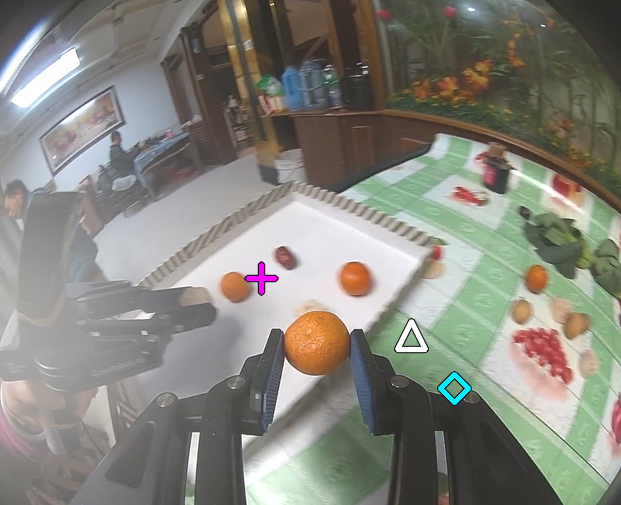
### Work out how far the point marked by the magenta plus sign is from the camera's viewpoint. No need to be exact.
27 centimetres

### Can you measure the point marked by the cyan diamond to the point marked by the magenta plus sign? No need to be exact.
22 centimetres

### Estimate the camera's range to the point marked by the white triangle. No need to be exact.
20 centimetres

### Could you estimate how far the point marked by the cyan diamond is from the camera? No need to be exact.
15 centimetres

